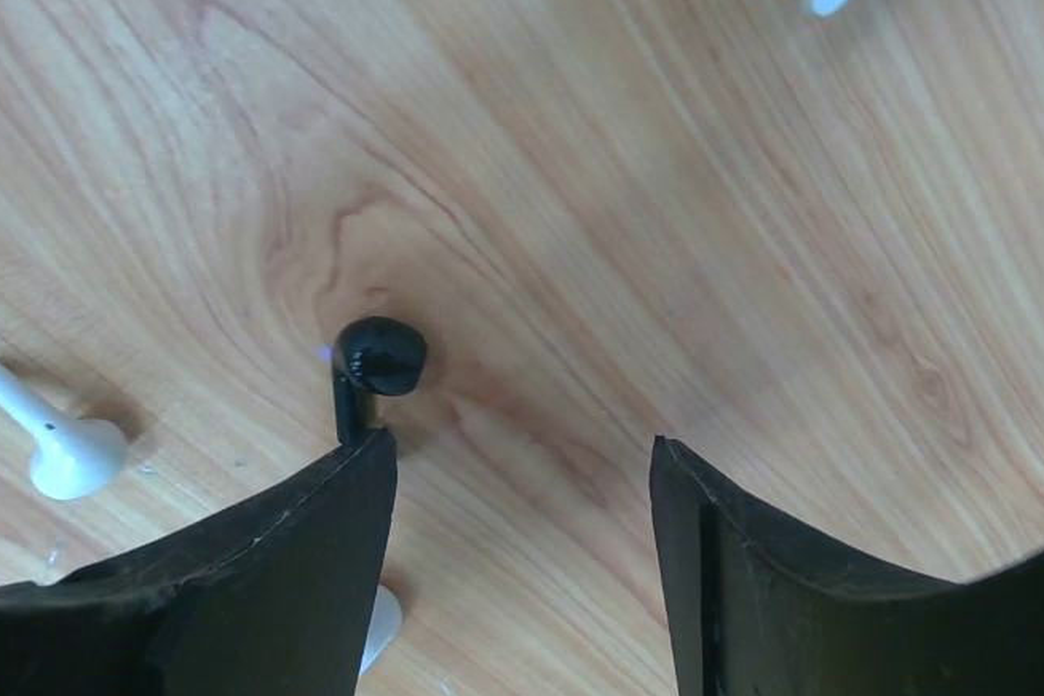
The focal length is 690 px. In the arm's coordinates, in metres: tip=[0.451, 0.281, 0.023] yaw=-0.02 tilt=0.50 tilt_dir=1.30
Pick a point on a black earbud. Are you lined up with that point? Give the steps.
Black earbud: at (377, 345)
Going straight down, the gripper lands at: (517, 435)
Error right in the picture: about -0.028 m
Error up in the picture: about 0.026 m
Picture right, in the arm's axes = (cos(yaw), sin(yaw)) = (cos(-0.02), sin(-0.02)) = (1.000, -0.020)
Picture up, in the arm's axes = (-sin(yaw), cos(yaw)) = (0.020, 1.000)
Move = error right * picture right + error up * picture up = -0.028 * (1.000, -0.020) + 0.026 * (0.020, 1.000) = (-0.027, 0.027) m
Target = tip + move = (0.451, 0.281) + (-0.027, 0.027) = (0.424, 0.308) m
Length of the move = sqrt((-0.027)^2 + 0.027^2) = 0.038 m
Lined up (within 0.02 m)? 0.038 >= 0.02, so no
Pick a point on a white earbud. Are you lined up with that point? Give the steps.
White earbud: at (82, 444)
Going straight down, the gripper lands at: (517, 435)
Error right in the picture: about -0.087 m
Error up in the picture: about 0.010 m
Picture right, in the arm's axes = (cos(yaw), sin(yaw)) = (cos(-0.02), sin(-0.02)) = (1.000, -0.020)
Picture up, in the arm's axes = (-sin(yaw), cos(yaw)) = (0.020, 1.000)
Move = error right * picture right + error up * picture up = -0.087 * (1.000, -0.020) + 0.010 * (0.020, 1.000) = (-0.087, 0.012) m
Target = tip + move = (0.451, 0.281) + (-0.087, 0.012) = (0.364, 0.293) m
Length of the move = sqrt((-0.087)^2 + 0.012^2) = 0.088 m
Lined up (within 0.02 m)? 0.088 >= 0.02, so no
